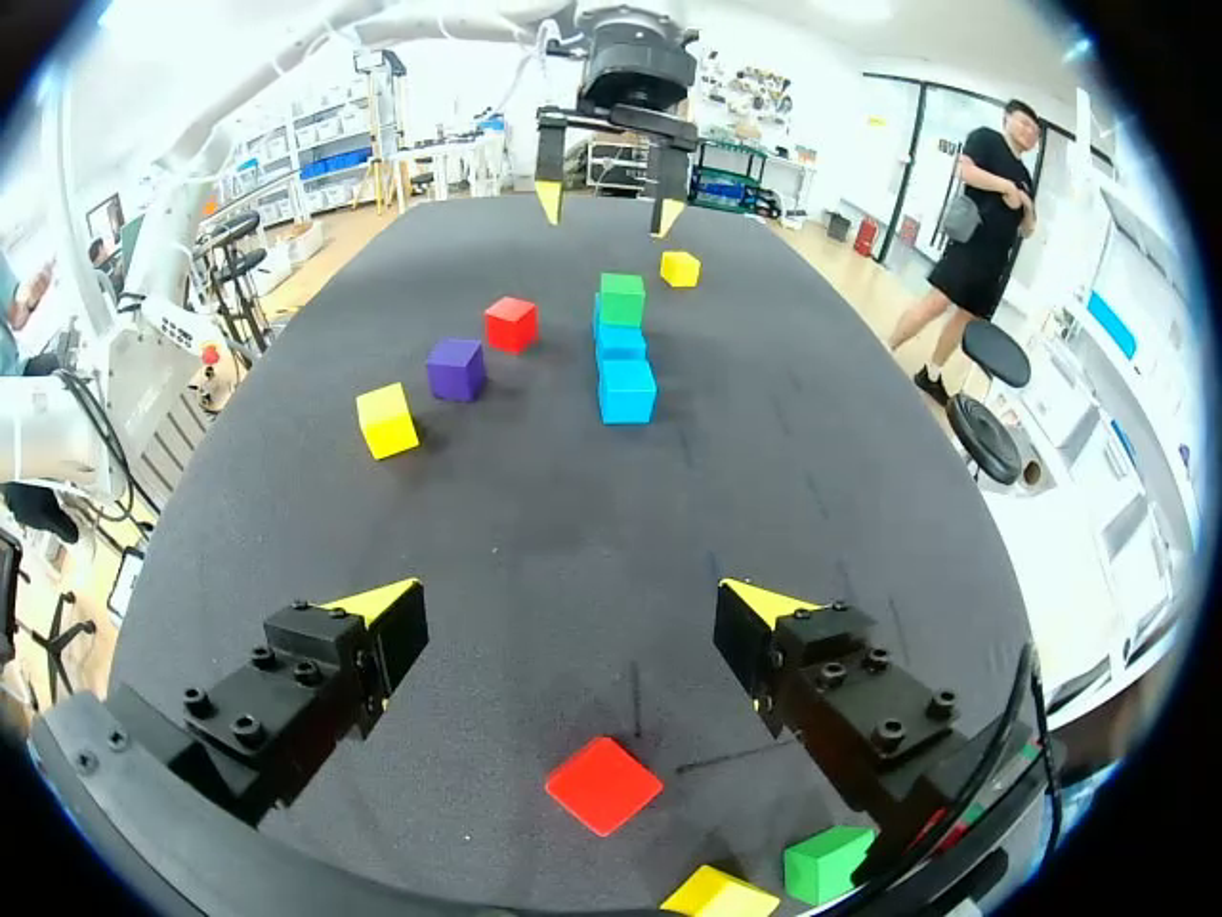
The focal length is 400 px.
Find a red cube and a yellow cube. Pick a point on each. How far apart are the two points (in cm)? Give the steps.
Red cube: at (510, 319), depth ≈ 28.2 cm
Yellow cube: at (384, 415), depth ≈ 21.0 cm
Offset across the image ≈ 9.6 cm
Depth offset = 28.2 - 21.0 = 7.2 cm
Total distance = sqrt(offset across the image^2 + depth offset^2) = sqrt(9.6^2 + 7.2^2) = 12.0 cm
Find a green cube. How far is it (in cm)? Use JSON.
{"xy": [621, 306], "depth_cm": 27.0}
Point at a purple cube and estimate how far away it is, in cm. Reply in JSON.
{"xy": [455, 362], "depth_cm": 24.4}
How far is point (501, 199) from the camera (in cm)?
62.2
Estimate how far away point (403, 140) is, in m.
2.925
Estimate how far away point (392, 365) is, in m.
0.290
